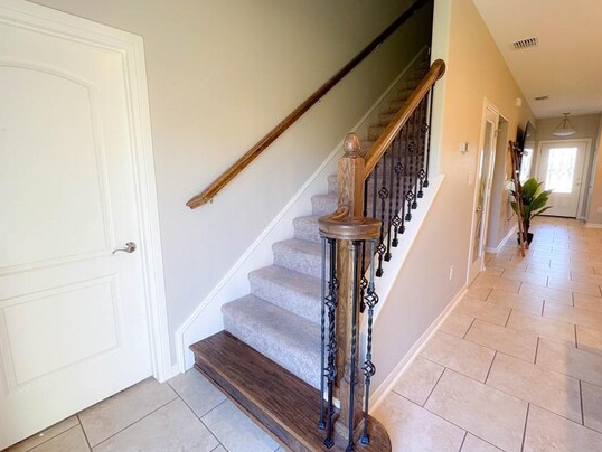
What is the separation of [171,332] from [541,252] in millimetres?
5485

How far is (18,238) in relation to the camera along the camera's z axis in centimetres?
134

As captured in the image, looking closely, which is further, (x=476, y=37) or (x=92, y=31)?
(x=476, y=37)

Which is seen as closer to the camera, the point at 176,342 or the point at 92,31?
the point at 92,31

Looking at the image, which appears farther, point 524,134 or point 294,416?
point 524,134

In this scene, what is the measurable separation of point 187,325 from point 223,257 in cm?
49

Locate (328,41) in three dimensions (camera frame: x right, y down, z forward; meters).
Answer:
(0.24, -1.65, 2.55)

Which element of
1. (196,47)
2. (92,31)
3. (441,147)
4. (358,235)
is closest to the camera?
(358,235)

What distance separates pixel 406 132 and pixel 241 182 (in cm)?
116

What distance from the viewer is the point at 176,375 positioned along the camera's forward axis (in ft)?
6.36

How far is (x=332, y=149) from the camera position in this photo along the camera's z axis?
2.78 metres

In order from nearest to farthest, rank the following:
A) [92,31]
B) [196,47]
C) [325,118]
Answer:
[92,31]
[196,47]
[325,118]

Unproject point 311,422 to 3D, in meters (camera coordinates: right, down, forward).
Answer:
(0.05, 0.91, 1.40)

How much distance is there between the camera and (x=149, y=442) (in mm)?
1495

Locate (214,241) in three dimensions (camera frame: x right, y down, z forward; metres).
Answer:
(-0.60, 0.10, 2.01)

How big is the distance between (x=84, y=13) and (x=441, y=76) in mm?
2096

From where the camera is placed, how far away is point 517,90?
4438 mm

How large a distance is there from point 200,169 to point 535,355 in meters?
2.70

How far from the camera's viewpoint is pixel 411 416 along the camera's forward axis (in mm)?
1652

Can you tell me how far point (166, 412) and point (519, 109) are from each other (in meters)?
6.17

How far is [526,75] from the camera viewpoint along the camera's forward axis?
158 inches

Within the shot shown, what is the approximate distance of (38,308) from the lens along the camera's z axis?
57.1 inches

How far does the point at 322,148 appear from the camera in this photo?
268 centimetres
